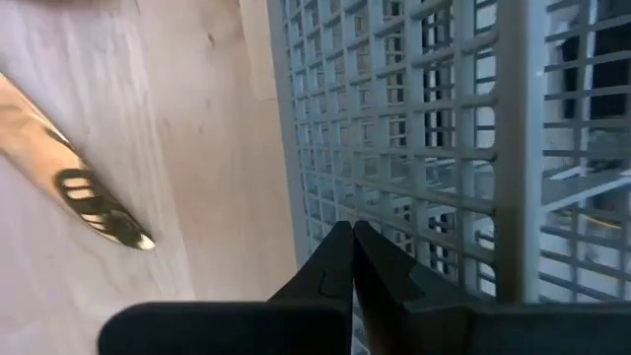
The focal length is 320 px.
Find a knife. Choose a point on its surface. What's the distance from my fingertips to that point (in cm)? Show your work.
Where the fingertips would meet: at (347, 234), depth: about 10.9 cm
Knife: at (35, 146), depth: about 12.4 cm
Forward = object depth - fingertip depth = 12.4 - 10.9 = 1.5 cm
Right of the fingertips: about -12.1 cm
Down from the fingertips: about -3.2 cm
Distance = sqrt(forward^2 + right^2 + down^2) = sqrt(1.5^2 + (-12.1)^2 + (-3.2)^2) = 12.6 cm
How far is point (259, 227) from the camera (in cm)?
17.3
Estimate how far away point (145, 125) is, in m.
0.14
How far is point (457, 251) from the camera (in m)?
0.09
